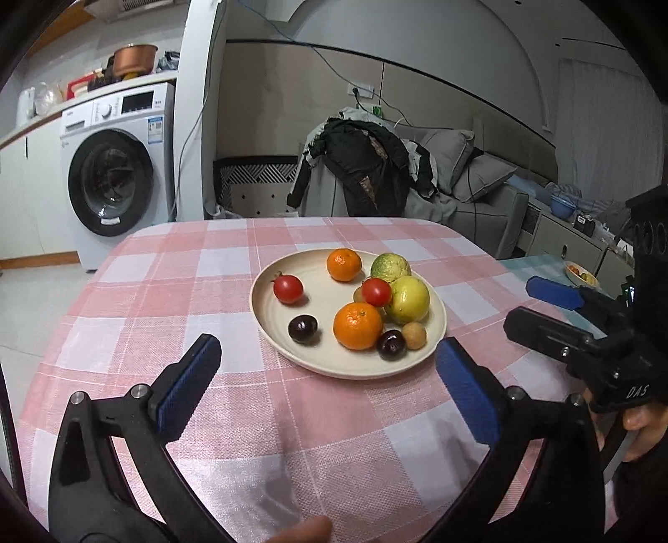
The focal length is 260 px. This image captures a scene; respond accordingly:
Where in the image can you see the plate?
[267, 322]

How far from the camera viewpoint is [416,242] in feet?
1.517

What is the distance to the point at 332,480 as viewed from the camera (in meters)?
0.118

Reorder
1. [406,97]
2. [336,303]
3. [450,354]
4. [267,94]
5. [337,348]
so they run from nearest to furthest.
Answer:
[450,354] < [337,348] < [336,303] < [267,94] < [406,97]

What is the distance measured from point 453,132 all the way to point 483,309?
4.378ft

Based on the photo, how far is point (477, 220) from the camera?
1212 millimetres

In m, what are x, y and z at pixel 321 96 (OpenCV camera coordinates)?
(-0.032, -1.036, 1.371)

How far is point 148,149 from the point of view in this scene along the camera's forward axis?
77.4 cm

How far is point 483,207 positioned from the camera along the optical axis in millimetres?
1281

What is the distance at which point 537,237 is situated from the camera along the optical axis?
1.018m

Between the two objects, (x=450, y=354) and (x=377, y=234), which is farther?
(x=377, y=234)

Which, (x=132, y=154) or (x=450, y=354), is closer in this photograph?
(x=450, y=354)

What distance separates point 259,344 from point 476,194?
1525 millimetres

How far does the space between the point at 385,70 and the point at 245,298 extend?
179.8 centimetres

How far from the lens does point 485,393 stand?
0.218ft

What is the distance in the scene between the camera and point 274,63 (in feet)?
3.885

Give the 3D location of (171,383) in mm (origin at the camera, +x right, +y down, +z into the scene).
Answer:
(-54, 42, 70)

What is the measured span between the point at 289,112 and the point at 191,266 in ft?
4.615
